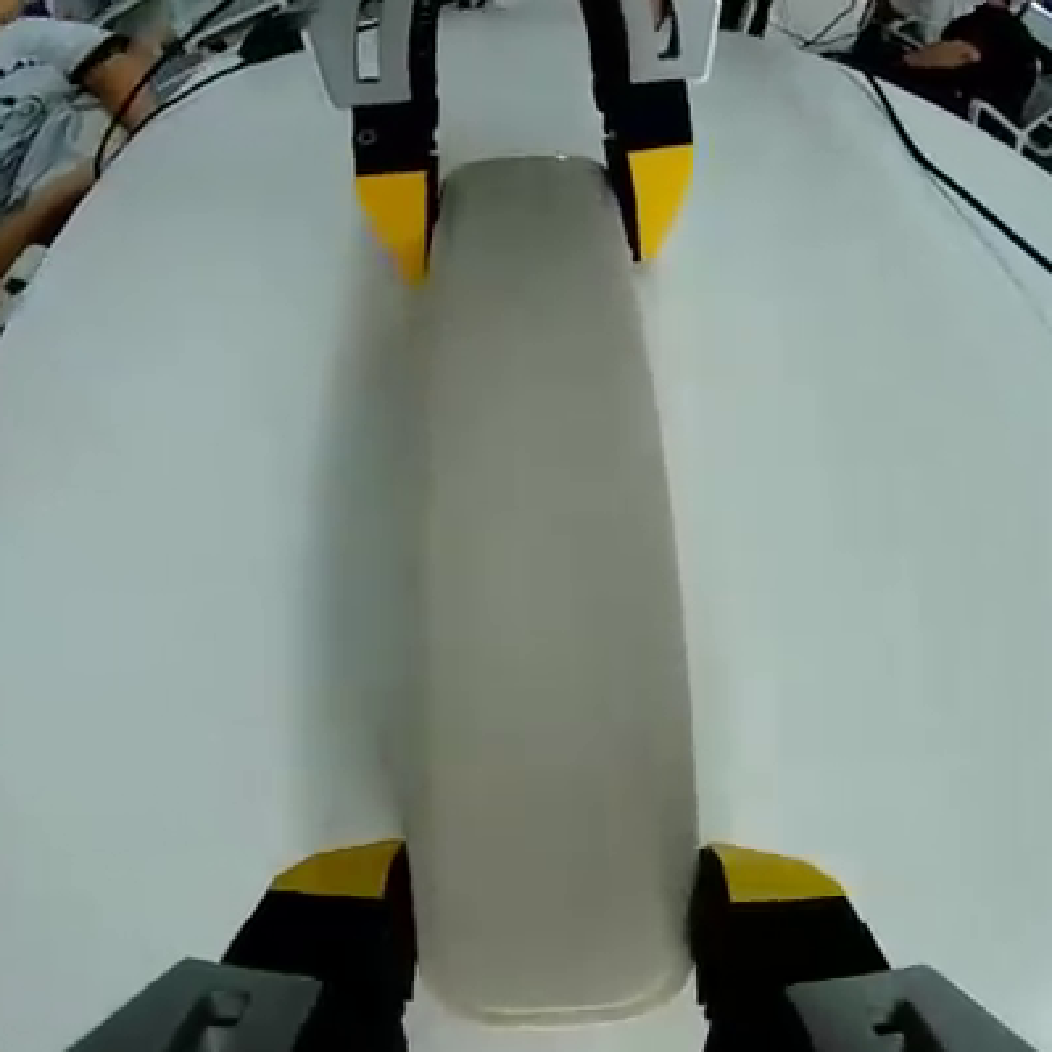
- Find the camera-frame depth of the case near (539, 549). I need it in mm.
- About 102 millimeters
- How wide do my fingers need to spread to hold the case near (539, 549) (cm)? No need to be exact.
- About 5 centimeters
